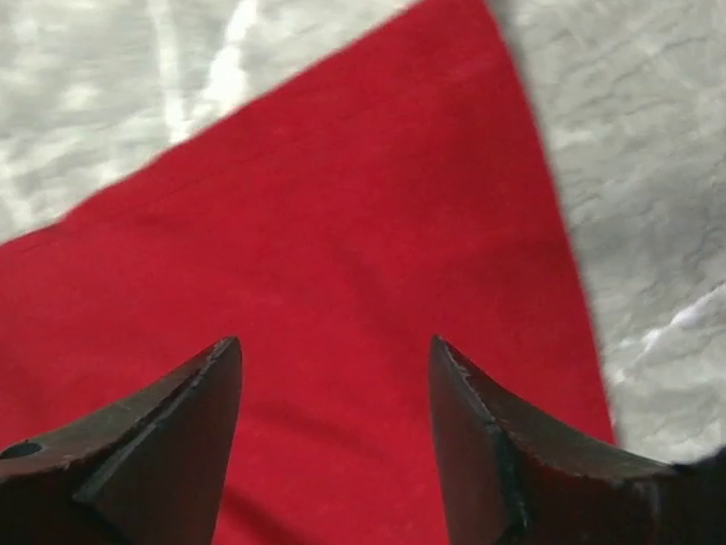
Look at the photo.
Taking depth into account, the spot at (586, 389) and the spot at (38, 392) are 27 cm apart.
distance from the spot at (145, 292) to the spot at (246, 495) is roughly 11 cm
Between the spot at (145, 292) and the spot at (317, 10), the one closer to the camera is the spot at (317, 10).
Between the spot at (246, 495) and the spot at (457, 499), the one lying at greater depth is the spot at (246, 495).
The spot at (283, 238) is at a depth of 22 cm.
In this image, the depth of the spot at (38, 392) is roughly 29 cm.
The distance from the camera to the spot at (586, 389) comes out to 19 cm.
